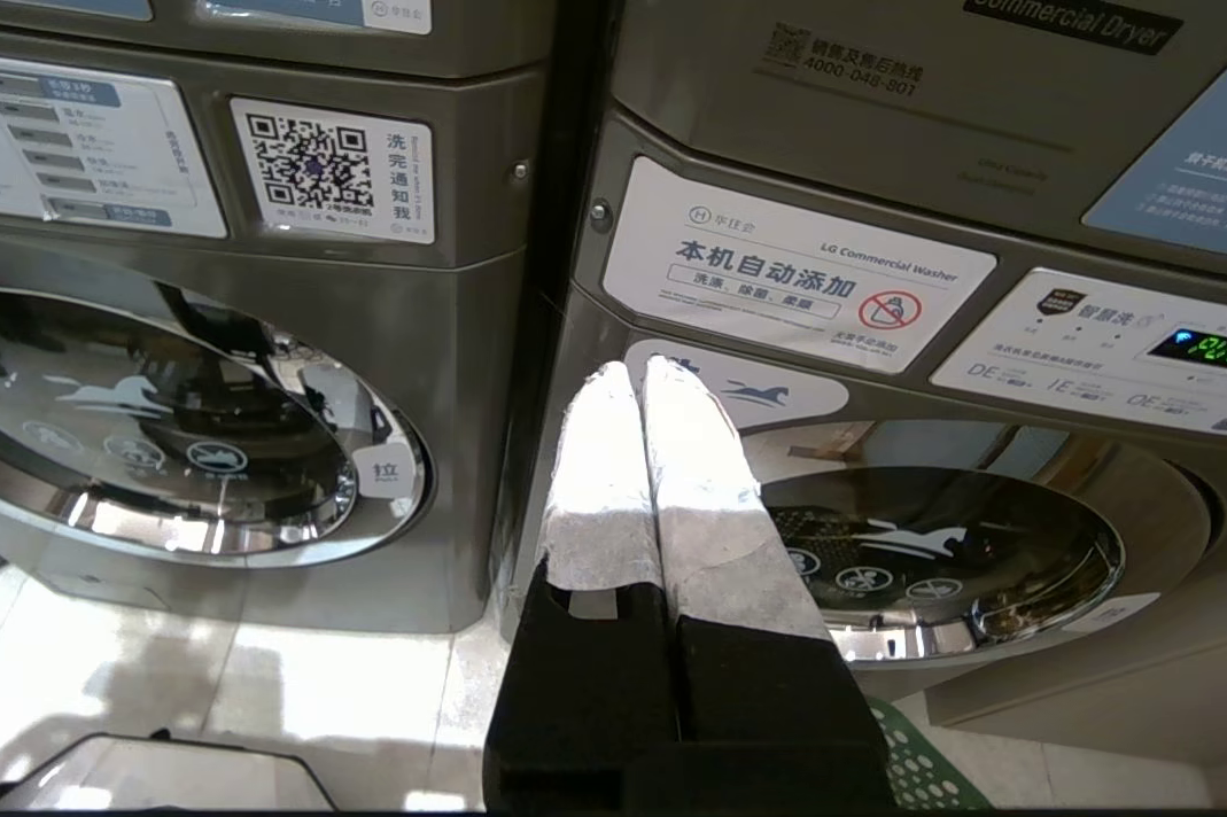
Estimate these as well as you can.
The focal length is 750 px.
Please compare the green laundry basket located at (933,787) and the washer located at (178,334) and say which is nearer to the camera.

washer

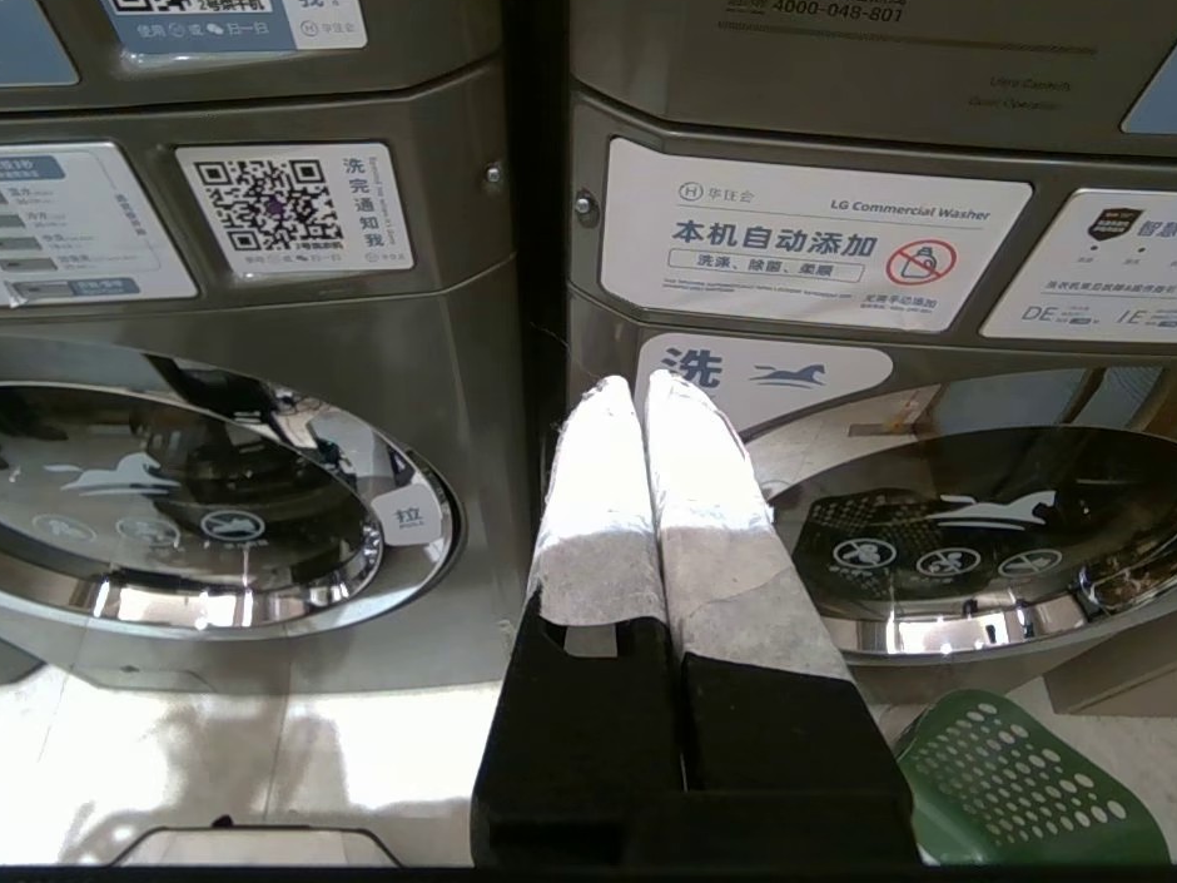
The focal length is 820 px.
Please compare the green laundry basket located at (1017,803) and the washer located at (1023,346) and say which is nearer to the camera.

washer

